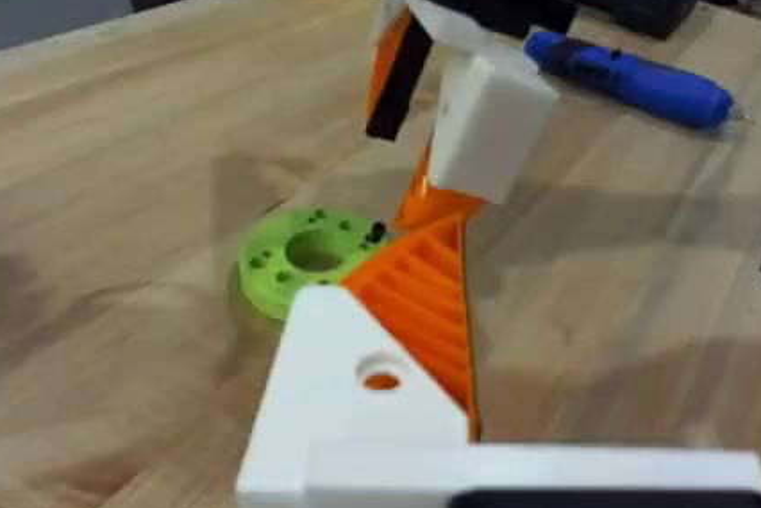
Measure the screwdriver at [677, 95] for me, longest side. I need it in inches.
8.3 in
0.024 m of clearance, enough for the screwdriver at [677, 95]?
Nope
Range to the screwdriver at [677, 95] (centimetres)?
59.8 cm
